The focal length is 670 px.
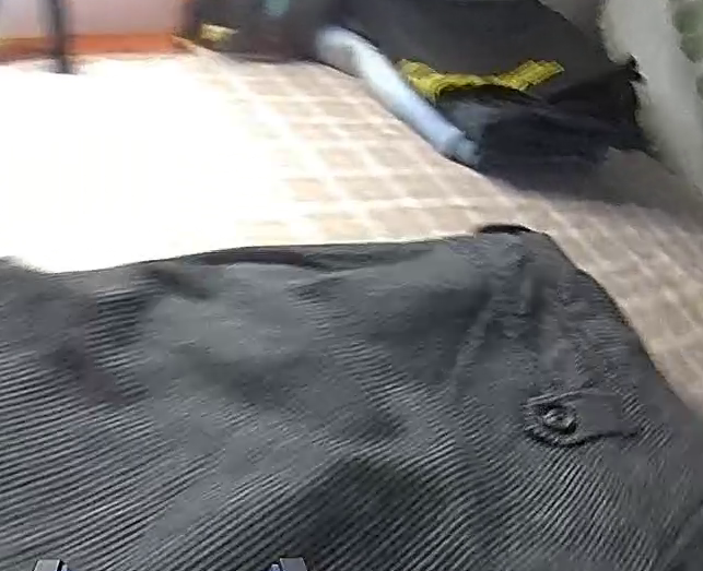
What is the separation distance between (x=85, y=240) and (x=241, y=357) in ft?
0.41

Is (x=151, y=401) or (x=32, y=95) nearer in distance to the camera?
(x=151, y=401)

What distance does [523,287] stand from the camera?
362mm

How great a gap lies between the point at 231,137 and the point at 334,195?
87mm

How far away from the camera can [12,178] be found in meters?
0.35

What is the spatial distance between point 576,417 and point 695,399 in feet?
0.59

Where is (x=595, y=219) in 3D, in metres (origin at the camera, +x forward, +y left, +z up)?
(0.564, -0.216, 0.063)

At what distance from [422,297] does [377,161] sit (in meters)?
0.20

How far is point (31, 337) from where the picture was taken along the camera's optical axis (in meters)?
0.23

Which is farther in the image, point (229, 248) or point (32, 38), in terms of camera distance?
point (32, 38)

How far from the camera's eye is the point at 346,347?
0.28 meters

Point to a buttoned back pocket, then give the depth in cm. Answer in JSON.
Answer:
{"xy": [557, 423], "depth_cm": 28.9}

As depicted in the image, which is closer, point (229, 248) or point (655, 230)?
point (229, 248)

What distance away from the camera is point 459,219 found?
46.5 cm

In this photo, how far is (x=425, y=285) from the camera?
1.075 feet

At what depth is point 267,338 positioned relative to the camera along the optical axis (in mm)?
273

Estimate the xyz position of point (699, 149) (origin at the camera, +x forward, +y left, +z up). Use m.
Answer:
(0.750, -0.441, 0.183)

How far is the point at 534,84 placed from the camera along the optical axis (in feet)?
1.79
